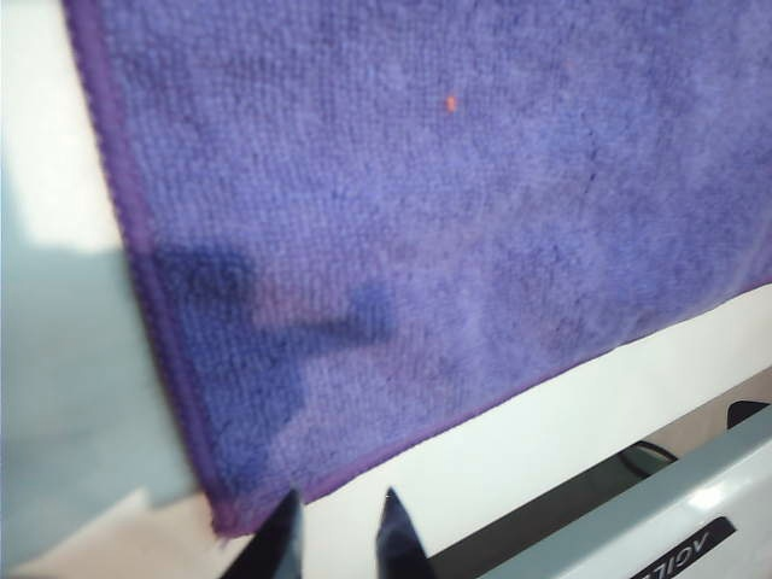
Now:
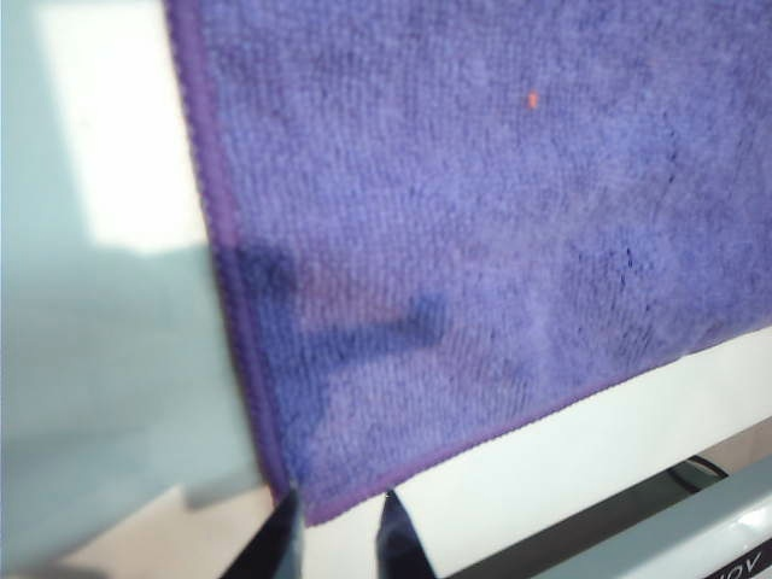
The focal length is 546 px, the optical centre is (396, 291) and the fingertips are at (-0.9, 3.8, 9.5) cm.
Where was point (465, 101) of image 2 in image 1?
[383, 105]
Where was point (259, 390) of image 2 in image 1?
[187, 399]
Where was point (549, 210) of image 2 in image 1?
[473, 210]
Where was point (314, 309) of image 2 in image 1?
[240, 315]
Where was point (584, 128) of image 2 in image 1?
[504, 130]
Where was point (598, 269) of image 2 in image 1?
[527, 266]
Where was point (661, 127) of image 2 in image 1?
[580, 127]
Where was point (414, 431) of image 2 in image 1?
[353, 432]
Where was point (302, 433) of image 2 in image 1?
[235, 440]
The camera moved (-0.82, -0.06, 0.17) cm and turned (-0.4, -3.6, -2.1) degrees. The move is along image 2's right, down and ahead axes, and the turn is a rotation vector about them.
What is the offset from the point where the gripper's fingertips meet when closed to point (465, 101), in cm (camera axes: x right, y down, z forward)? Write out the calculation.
Match in image 1: (383, 105)
Lens distortion: small
Without the rotation = (383, 105) rotated by (0.4, 3.6, 2.1) degrees = (424, 101)
Parallax in x = 424 - 465 = -41 px
Pixels from centre = 424 - 396 = 28 px
Depth = (focal length * move right - pixels from centre * move ahead) / parallax = (546 * (-0.82) - 28 * 0.17) / (-41) = (-447.72 - 4.76) / (-41) = -452.48 / (-41) = 11.0 cm
Right of the camera = (x - centre x) * depth / focal length = (465 - 396) * 11.0 / 546 = 1.4 cm
Down from the camera = (y - centre y) * depth / focal length = (101 - 291) * 11.0 / 546 = -3.8 cm
Offset = (right, down, depth) - fingertips = (1.4, -3.8, 11.0) - (-0.9, 3.8, 9.5) = (2.3, -7.6, 1.5) cm
Would closing now pinch that exact spot? no
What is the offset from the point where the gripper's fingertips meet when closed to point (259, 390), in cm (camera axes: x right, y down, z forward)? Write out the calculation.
Match in image 1: (187, 399)
Lens distortion: small
Without the rotation = (187, 399) rotated by (0.4, 3.6, 2.1) degrees = (222, 386)
Parallax in x = 222 - 259 = -37 px
Pixels from centre = 222 - 396 = -174 px
Depth = (focal length * move right - pixels from centre * move ahead) / parallax = (546 * (-0.82) - (-174) * 0.17) / (-37) = (-447.72 - (-29.58)) / (-37) = -418.14 / (-37) = 11.3 cm
Right of the camera = (x - centre x) * depth / focal length = (259 - 396) * 11.3 / 546 = -2.8 cm
Down from the camera = (y - centre y) * depth / focal length = (390 - 291) * 11.3 / 546 = 2.0 cm
Offset = (right, down, depth) - fingertips = (-2.8, 2.0, 11.3) - (-0.9, 3.8, 9.5) = (-1.9, -1.8, 1.8) cm
Would closing now pinch that exact spot? no
